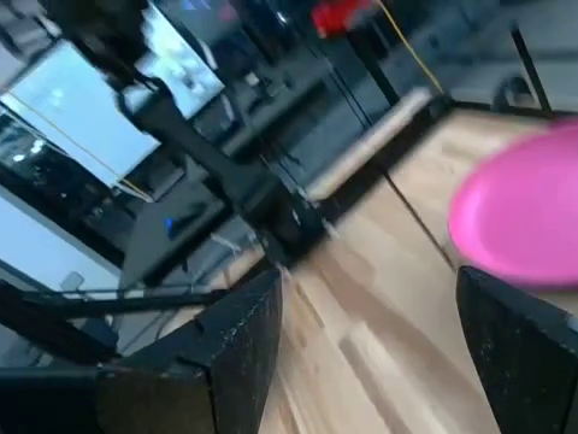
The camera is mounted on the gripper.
The magenta plate at (571, 210) is located 12.8in from the end effector's fingertips.
